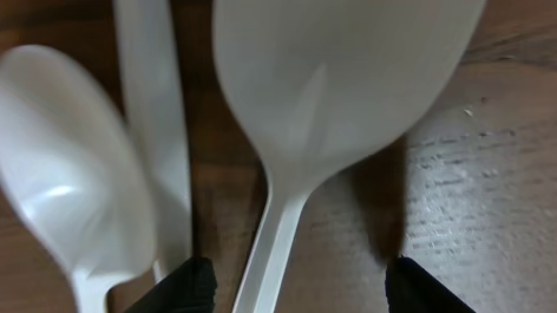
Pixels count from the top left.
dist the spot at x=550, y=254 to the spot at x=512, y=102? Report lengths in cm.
roughly 4.6 centimetres
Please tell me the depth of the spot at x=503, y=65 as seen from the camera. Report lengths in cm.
roughly 6.6 centimetres
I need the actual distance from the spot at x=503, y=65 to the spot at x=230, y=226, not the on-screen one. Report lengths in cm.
roughly 6.8 centimetres
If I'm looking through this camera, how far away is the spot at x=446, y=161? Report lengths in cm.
roughly 7.9 centimetres
